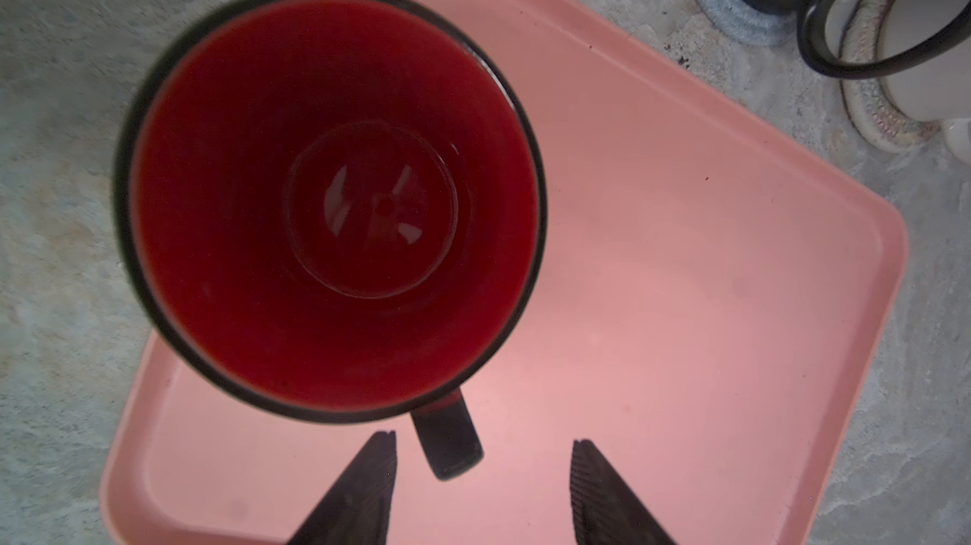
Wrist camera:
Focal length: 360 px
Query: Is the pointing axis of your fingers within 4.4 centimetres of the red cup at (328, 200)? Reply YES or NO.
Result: NO
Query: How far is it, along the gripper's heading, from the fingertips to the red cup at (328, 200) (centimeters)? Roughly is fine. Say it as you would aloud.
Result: eight centimetres
